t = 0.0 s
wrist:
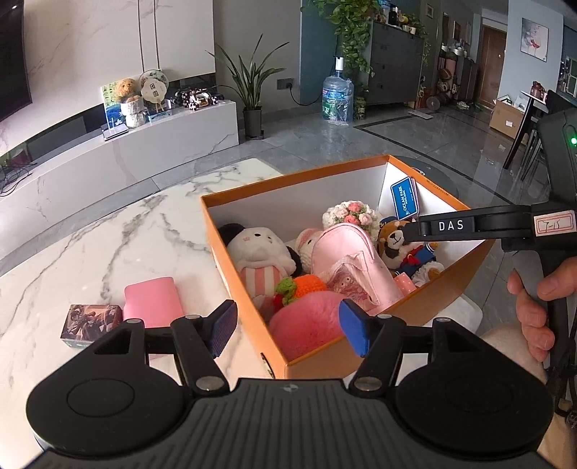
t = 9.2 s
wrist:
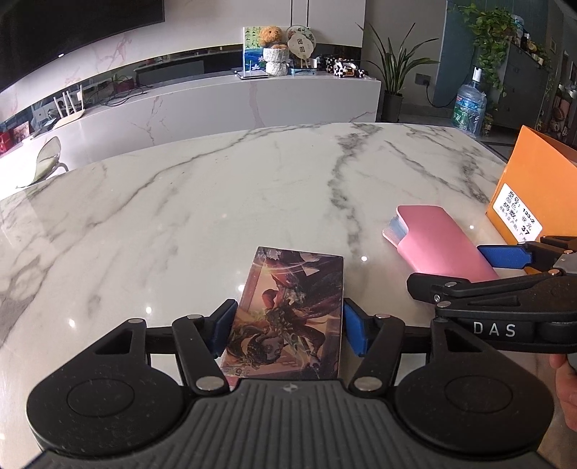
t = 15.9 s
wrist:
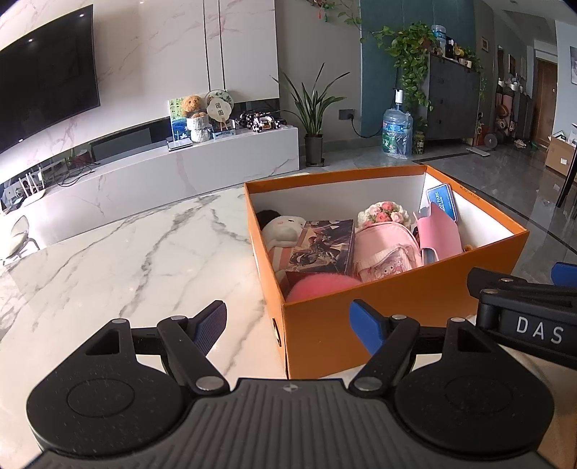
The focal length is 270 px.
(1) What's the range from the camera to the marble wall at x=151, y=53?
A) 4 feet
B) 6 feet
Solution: A) 4 feet
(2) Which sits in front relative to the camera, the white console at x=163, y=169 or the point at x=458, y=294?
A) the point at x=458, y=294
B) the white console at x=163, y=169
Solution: A) the point at x=458, y=294
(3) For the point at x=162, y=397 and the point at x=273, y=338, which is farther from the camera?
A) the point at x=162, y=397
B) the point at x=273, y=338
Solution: B) the point at x=273, y=338
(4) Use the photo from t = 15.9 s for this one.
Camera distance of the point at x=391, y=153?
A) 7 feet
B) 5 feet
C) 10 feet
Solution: A) 7 feet
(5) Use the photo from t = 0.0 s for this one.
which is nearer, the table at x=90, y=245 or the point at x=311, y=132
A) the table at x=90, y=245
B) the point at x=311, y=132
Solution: A) the table at x=90, y=245
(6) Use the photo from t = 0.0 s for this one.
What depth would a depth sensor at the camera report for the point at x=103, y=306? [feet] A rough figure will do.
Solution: 1 foot.
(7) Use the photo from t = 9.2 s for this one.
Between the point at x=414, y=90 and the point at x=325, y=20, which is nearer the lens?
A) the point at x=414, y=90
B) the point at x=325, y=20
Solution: B) the point at x=325, y=20
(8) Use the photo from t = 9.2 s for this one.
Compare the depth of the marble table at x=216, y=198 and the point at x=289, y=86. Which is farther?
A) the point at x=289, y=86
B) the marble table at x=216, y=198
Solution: A) the point at x=289, y=86
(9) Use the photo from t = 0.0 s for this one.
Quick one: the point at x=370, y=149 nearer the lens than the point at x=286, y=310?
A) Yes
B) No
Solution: B) No
